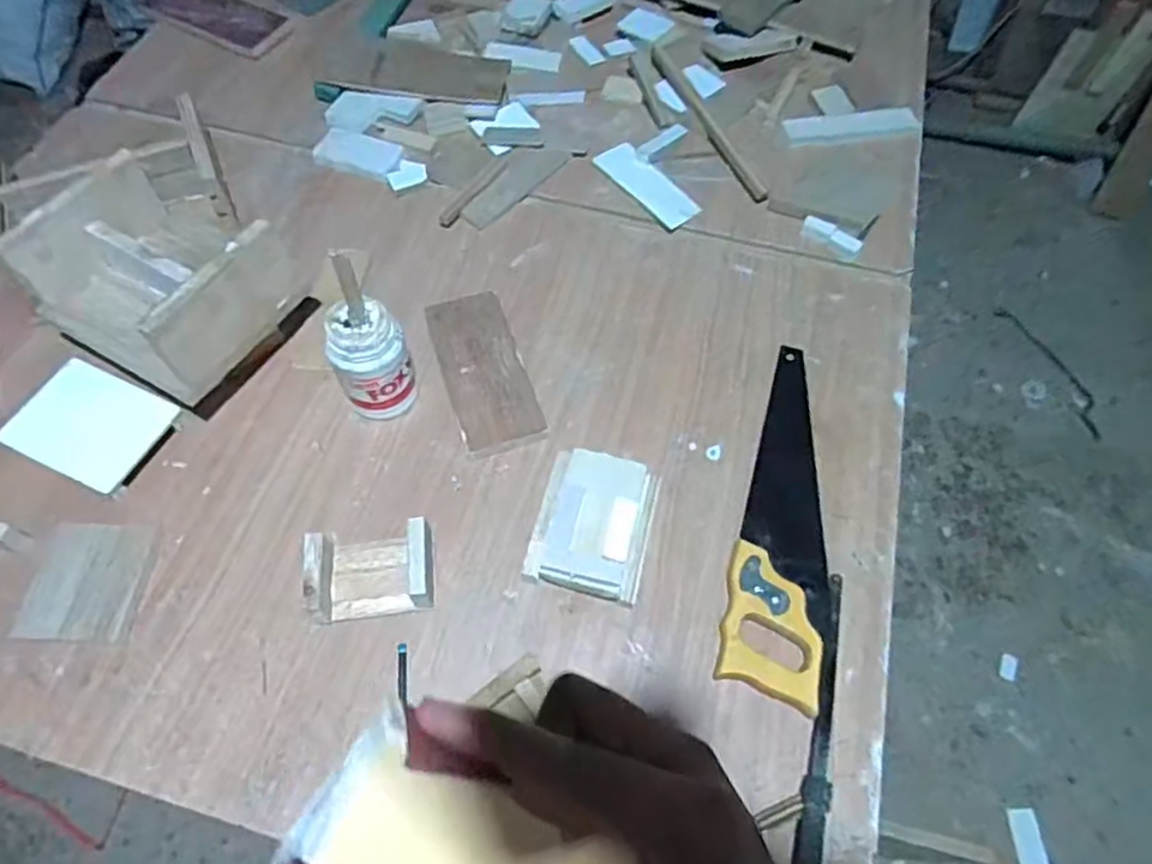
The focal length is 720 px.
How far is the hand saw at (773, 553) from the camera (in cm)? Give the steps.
Edge pixels: (801, 350), (756, 686)
True size ≈ 35.7 cm
Size in pixels = √((801 − 756)² + (686 − 350)²) = 339 px
Distance from the camera = focal length × true size ÷ size in pixels = 720 × 35.7 ÷ 339 = 75.8 cm
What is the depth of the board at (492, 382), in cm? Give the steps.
Edge pixels: (455, 298), (507, 444)
True size ≈ 17.8 cm
Size in pixels = √((507 − 455)² + (444 − 298)²) = 155 px
Distance from the camera = focal length × true size ÷ size in pixels = 720 × 17.8 ÷ 155 = 82.7 cm
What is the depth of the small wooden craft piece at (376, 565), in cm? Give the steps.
Edge pixels: (302, 570), (434, 570)
True size ≈ 12.8 cm
Size in pixels = 434 − 302 = 132 px
Distance from the camera = focal length × true size ÷ size in pixels = 720 × 12.8 ÷ 132 = 69.8 cm
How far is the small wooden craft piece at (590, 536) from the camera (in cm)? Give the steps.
Edge pixels: (610, 454), (572, 590)
True size ≈ 14.3 cm
Size in pixels = √((610 − 572)² + (590 − 454)²) = 141 px
Distance from the camera = focal length × true size ÷ size in pixels = 720 × 14.3 ÷ 141 = 73.0 cm
